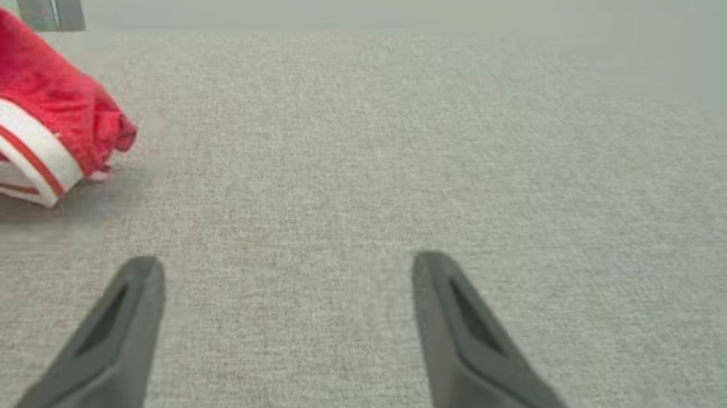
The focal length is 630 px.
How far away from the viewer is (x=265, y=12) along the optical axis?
2.462 feet

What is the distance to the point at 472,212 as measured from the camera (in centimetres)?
27.9

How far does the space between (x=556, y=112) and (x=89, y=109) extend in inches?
9.89

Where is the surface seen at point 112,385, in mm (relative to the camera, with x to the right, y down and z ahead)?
(-32, 23, 76)

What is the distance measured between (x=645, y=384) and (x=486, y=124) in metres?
0.16

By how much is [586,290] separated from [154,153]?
0.628 ft

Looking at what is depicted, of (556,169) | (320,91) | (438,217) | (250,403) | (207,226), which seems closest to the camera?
(250,403)

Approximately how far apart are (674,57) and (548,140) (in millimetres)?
654

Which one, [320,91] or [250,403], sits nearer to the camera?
[250,403]

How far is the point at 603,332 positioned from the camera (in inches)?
9.22

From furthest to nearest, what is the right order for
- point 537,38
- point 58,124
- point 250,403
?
point 537,38
point 58,124
point 250,403

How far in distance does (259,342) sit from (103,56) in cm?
25.2

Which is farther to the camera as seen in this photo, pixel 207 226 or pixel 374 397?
pixel 207 226

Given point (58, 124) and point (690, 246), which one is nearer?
point (58, 124)

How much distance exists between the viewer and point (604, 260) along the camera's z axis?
0.876ft

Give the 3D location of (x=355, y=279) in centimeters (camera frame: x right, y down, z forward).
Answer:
(-0.3, 2.8, 23.5)

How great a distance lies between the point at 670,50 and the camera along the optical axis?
0.89 metres

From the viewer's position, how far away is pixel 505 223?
275 mm

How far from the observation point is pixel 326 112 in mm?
334

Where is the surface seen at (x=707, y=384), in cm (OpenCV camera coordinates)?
(11.3, 6.0, 22.4)

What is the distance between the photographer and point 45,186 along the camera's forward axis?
216 millimetres

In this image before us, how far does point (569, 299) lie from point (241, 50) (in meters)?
0.26

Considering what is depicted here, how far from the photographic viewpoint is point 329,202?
0.27 m
